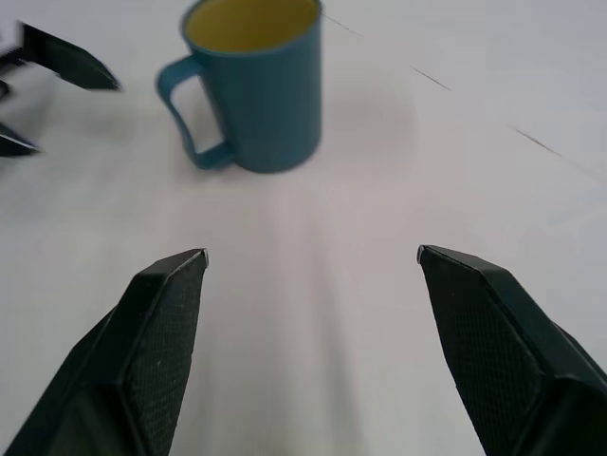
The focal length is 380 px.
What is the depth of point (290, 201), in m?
0.244
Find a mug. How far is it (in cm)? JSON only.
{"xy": [277, 119], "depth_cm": 21.6}
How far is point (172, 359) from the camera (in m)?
0.074
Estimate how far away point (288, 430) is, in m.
0.173
